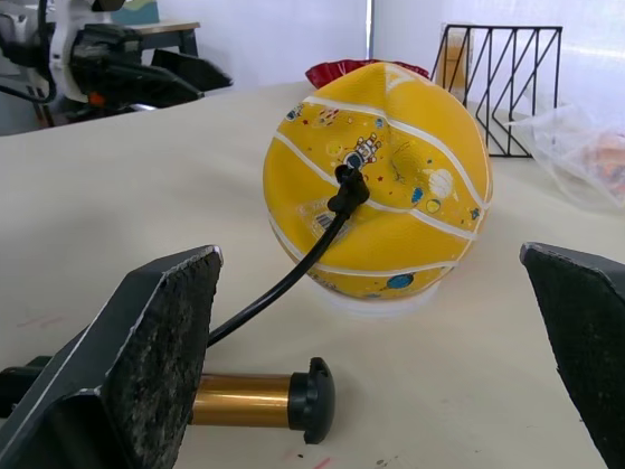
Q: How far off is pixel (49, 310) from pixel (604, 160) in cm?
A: 59.4 cm.
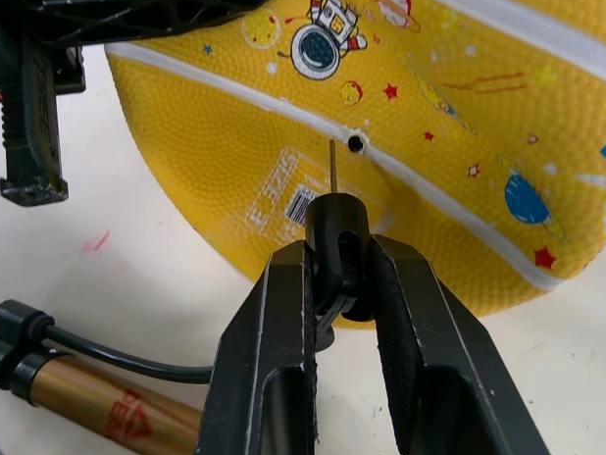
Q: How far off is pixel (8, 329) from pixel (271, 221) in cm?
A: 18.4 cm.
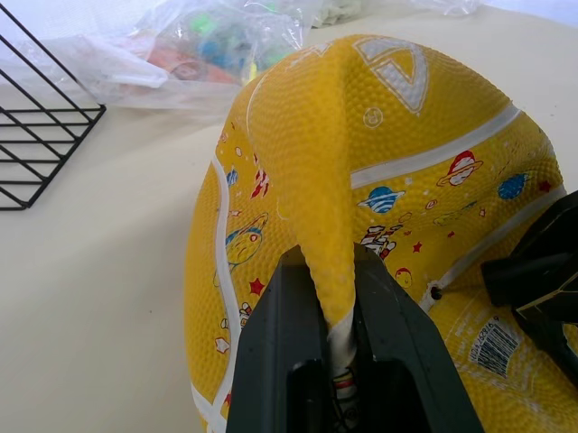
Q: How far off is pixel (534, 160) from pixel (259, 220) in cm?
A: 10.5 cm.
